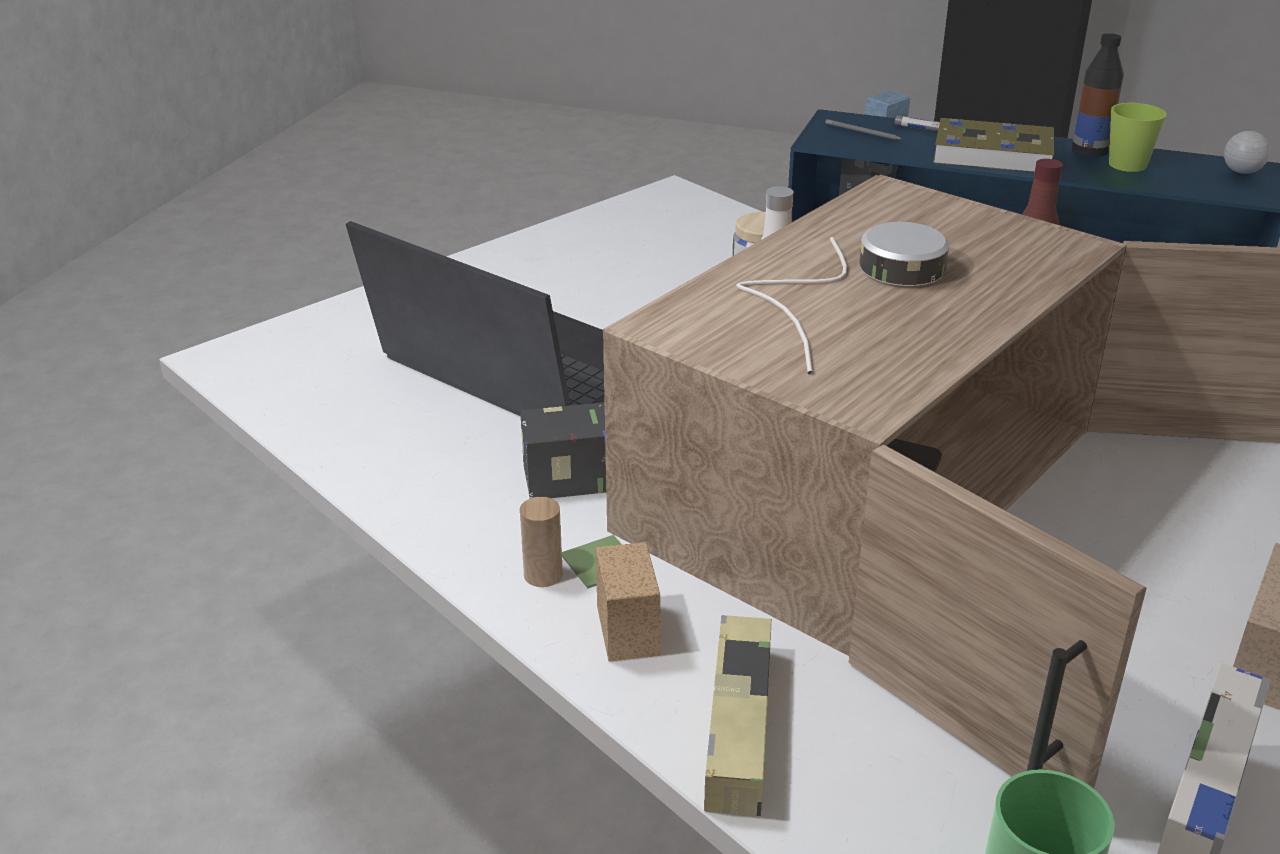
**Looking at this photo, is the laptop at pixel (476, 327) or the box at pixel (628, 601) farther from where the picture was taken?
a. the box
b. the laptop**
b.

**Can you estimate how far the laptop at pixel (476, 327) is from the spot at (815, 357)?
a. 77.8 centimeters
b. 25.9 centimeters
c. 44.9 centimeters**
c.

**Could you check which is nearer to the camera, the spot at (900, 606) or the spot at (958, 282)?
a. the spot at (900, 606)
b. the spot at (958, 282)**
a.

